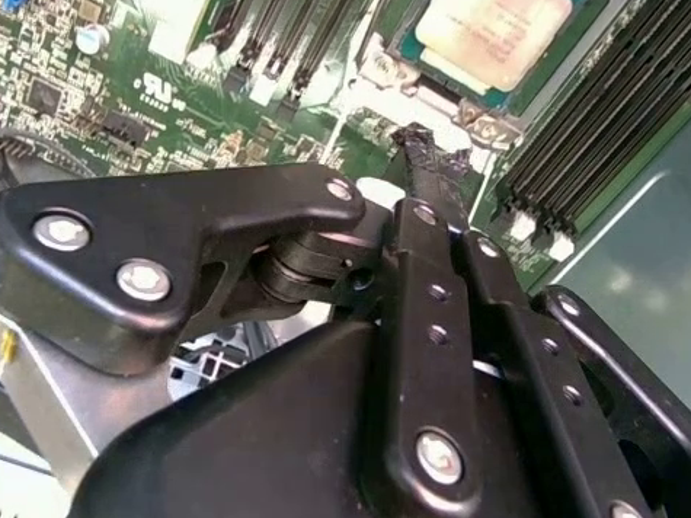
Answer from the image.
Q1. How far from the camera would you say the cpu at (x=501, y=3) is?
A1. The camera is 18.6 cm from the cpu at (x=501, y=3).

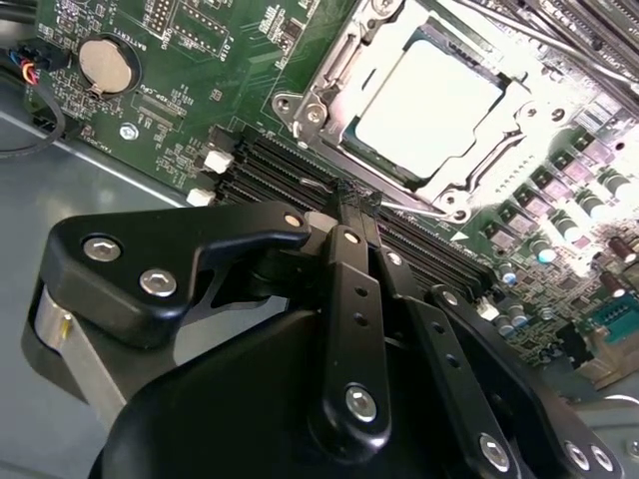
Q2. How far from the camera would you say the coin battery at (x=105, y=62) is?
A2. The camera is 15.0 cm from the coin battery at (x=105, y=62).

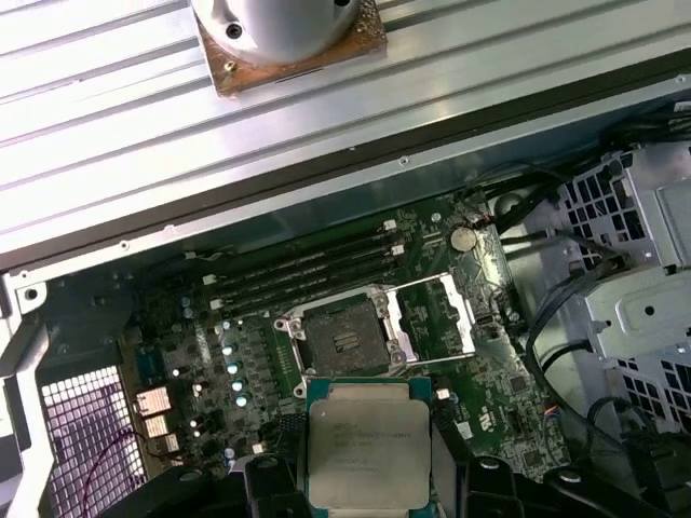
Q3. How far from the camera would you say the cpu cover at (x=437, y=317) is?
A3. The camera is 34.3 cm from the cpu cover at (x=437, y=317).

